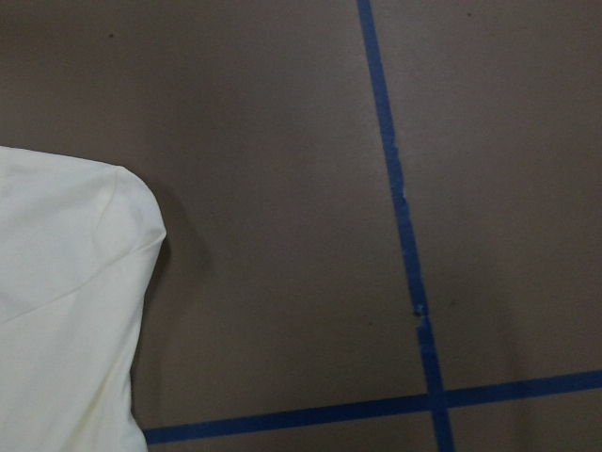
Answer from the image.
How far does the camera sit from the point at column 342, row 398? Round it. Say it as you would aloud.
eleven inches
Estimate how far the point at column 363, row 402 lies from the point at column 87, row 24 in the physical scene. Round it. Say it as you would aloud.
fifteen inches
How far into the scene is the point at column 363, row 402, counting from the camera? Round it. Say it as you would aloud.
eleven inches
From where this photo was taken, how far away is the point at column 97, row 291? Round it. Say it as you would aloud.
thirteen inches
How far away from the viewer does the point at column 87, row 24 sit? Round it. Say it as you would aloud.
fifteen inches
Does the point at column 176, row 385 or the point at column 320, row 35 sit farther from the camera?
the point at column 320, row 35
